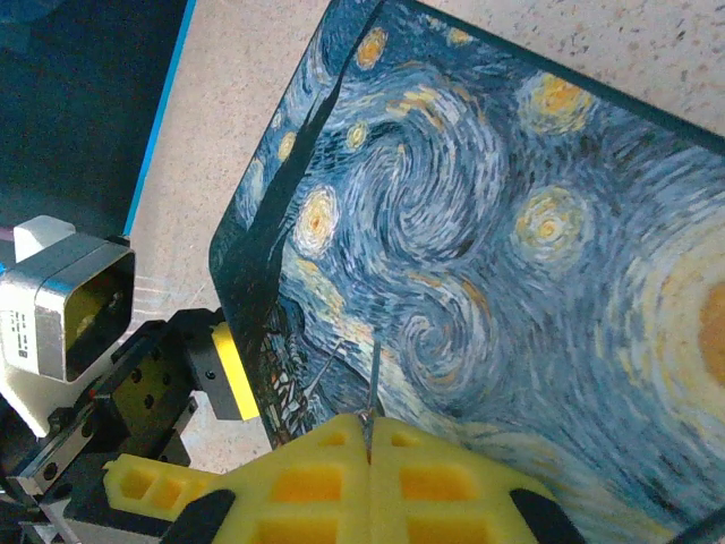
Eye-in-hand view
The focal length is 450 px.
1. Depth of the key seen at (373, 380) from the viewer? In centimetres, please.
10.9
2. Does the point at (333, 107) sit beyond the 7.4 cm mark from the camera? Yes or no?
yes
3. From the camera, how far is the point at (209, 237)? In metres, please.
0.390
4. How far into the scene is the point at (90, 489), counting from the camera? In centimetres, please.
14.0
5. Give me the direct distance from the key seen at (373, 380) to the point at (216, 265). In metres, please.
0.106
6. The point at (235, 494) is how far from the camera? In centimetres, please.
6.3
